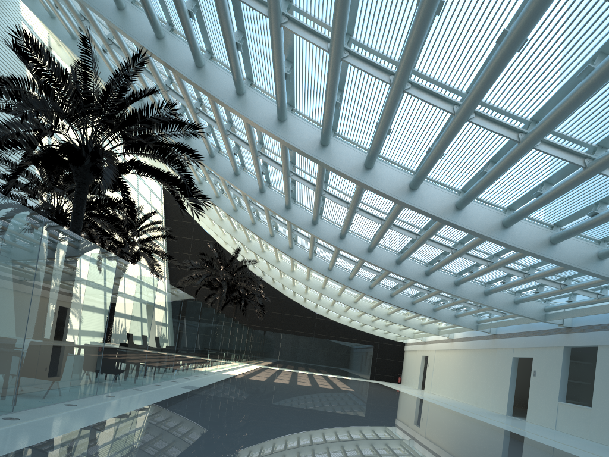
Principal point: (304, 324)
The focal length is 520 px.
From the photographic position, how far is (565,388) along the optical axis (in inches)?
638

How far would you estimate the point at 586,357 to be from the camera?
1779 centimetres

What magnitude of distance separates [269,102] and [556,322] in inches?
439

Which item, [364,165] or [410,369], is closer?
[364,165]

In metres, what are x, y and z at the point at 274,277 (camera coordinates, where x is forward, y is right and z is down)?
(34.30, -1.99, -3.14)

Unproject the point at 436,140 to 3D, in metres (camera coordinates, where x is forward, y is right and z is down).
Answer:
(8.51, 2.17, -3.02)

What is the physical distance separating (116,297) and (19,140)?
11.5ft

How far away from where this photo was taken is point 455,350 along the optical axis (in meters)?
27.6

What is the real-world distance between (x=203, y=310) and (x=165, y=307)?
5.11 meters

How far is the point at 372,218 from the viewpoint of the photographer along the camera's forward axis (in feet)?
43.1

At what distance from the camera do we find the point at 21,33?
30.6 feet

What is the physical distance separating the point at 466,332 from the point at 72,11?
20736 mm

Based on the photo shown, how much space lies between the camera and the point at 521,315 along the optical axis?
16.0 m

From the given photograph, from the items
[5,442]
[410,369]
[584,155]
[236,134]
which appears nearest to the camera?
[5,442]

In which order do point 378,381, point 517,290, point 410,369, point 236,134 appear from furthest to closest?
point 378,381 → point 410,369 → point 517,290 → point 236,134

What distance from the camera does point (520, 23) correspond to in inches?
197

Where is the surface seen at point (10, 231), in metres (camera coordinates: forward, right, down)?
(6.25, -3.54, -1.13)

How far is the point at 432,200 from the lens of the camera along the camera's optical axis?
9948mm

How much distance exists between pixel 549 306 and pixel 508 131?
33.0 feet

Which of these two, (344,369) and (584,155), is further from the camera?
(344,369)

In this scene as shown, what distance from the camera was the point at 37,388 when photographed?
7438 millimetres

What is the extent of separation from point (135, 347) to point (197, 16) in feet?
22.0

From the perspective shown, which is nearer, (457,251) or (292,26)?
(292,26)
